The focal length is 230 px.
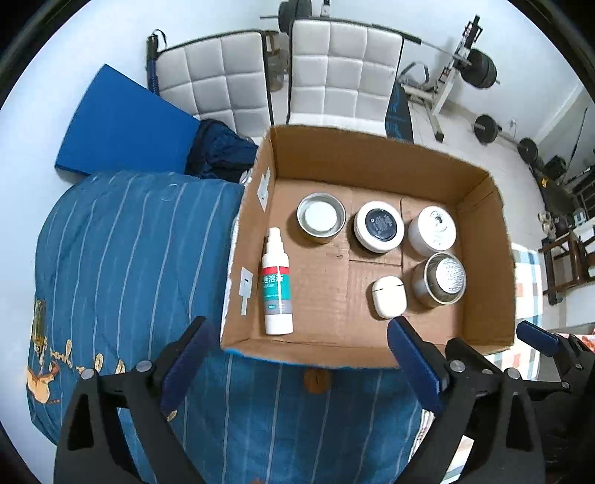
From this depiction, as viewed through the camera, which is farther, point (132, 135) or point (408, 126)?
point (408, 126)

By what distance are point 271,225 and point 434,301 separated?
245 mm

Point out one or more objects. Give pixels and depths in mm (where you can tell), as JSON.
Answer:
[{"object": "spray bottle", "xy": [276, 283], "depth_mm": 271}, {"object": "cardboard box", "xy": [372, 349]}]

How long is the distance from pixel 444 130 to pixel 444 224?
1.768 m

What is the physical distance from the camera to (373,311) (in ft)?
0.951

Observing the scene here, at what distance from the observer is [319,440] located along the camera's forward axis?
0.235 m

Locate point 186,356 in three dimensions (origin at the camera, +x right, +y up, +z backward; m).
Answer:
(-0.046, -0.042, -0.079)

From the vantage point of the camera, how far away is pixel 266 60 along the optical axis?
51.5cm

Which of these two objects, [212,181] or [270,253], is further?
[212,181]

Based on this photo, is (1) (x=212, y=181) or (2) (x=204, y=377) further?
(1) (x=212, y=181)

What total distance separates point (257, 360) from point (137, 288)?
21.4 cm

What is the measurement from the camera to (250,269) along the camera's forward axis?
0.842 ft

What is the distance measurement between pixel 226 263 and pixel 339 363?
201mm

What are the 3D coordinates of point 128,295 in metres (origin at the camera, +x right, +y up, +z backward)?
(-0.268, -0.067, -0.282)

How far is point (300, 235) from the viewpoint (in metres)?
0.318

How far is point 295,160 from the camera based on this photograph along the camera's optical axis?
306mm

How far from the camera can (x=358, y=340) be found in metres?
0.278

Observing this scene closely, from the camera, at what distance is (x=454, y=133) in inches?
55.09
